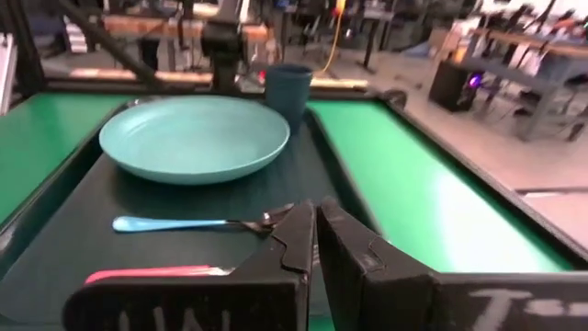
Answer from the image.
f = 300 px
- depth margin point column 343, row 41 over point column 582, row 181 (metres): 2.00
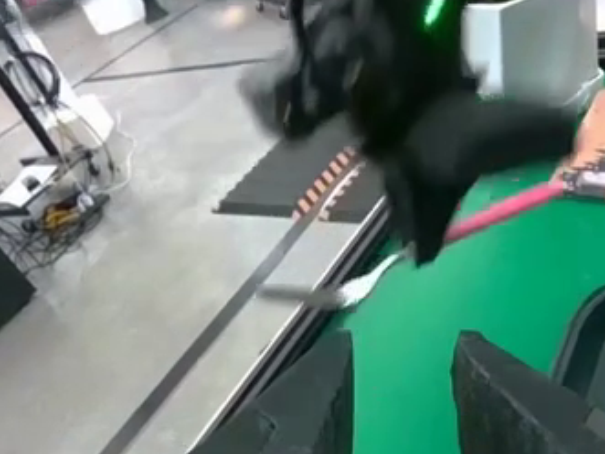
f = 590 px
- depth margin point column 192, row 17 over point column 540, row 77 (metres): 4.99
